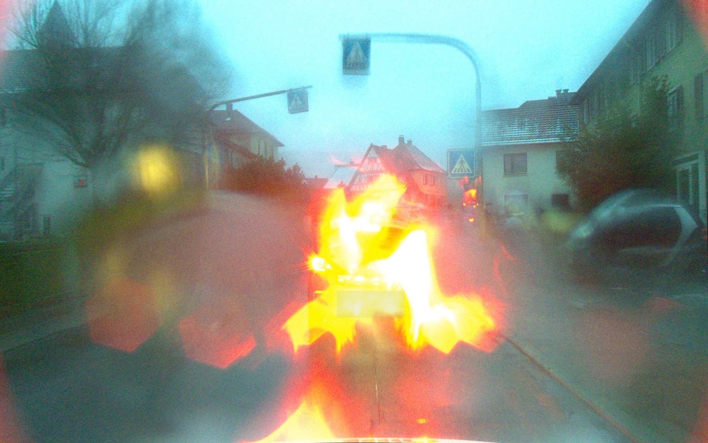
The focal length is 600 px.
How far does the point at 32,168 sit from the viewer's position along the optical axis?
1158 inches

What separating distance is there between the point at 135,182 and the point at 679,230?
24437 millimetres

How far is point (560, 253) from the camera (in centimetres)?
2108

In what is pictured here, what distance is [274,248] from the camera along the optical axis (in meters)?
27.7

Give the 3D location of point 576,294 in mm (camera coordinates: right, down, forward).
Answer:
(3868, 1303, 10649)

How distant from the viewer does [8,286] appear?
8.35 metres

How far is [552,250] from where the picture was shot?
21.7m

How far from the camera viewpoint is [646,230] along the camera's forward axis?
39.1 ft

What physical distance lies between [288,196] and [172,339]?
27094 millimetres

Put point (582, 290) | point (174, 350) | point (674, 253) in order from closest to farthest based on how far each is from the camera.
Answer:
point (174, 350) → point (582, 290) → point (674, 253)

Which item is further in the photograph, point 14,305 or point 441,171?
point 441,171

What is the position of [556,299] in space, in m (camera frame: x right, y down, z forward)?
(3.35, 1.32, 10.11)

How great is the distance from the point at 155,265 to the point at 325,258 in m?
7.75

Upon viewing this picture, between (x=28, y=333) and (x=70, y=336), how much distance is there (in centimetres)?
233

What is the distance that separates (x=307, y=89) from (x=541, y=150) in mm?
22334

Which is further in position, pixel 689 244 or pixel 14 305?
pixel 689 244

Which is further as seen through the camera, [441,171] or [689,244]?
[441,171]

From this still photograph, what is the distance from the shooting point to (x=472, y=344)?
7179 mm

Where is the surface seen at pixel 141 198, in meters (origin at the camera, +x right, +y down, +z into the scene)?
(-10.92, -0.95, 29.72)

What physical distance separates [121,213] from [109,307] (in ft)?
66.4

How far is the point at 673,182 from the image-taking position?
18.0 metres

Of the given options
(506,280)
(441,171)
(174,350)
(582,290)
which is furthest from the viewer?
(441,171)

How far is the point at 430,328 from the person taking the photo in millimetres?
7163
